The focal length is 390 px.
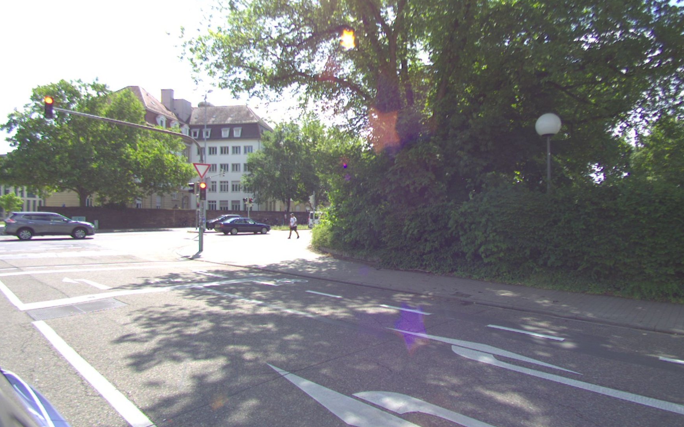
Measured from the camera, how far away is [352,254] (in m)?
13.6

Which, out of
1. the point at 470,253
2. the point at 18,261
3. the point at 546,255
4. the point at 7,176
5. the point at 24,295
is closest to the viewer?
the point at 24,295

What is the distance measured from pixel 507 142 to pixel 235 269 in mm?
8883

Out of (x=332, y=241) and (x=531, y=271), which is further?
(x=332, y=241)

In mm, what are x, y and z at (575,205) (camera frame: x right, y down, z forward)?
(4912, -157, 8128)

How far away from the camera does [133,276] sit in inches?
391

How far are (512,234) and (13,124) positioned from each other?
51148 mm

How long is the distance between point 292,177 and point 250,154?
906 cm

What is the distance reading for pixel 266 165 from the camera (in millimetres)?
73530

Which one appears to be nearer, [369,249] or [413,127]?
[413,127]

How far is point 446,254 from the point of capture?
406 inches

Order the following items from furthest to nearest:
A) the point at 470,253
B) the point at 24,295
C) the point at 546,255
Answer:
the point at 470,253, the point at 546,255, the point at 24,295

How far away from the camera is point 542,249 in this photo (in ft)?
29.6

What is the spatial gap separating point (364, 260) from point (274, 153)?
5862cm

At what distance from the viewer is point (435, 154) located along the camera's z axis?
35.1 ft

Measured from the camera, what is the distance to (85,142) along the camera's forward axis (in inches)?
1634

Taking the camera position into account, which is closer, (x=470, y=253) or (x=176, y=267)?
(x=470, y=253)

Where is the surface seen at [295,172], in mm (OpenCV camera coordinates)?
(-7136, -6036, 60139)

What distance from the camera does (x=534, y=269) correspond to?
29.1 ft

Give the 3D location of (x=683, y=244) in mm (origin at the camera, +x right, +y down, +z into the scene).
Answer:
(6176, 549, 6970)

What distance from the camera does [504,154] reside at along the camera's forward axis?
11.0 meters

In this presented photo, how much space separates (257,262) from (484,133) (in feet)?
27.0

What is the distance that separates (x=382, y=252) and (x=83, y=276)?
8020 mm
